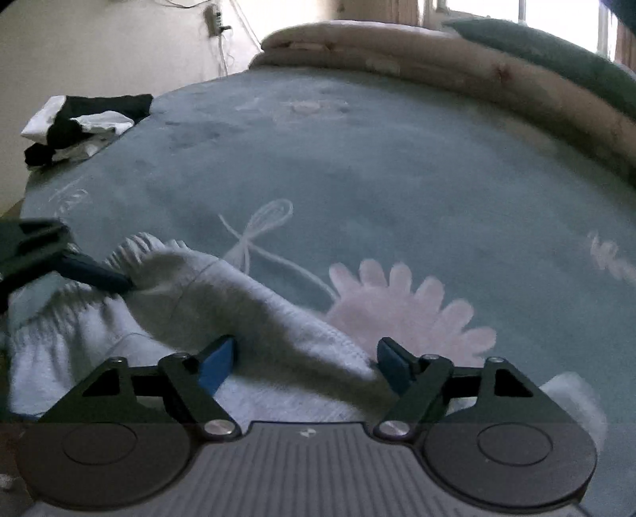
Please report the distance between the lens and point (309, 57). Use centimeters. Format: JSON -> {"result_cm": 86.9}
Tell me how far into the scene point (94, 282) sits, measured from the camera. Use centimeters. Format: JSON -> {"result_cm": 14.7}
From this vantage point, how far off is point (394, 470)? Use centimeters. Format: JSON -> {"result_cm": 4.1}
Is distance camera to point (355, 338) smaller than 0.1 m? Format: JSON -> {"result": false}
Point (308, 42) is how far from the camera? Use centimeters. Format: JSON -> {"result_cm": 85.9}
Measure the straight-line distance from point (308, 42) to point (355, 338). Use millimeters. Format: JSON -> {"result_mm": 1131}
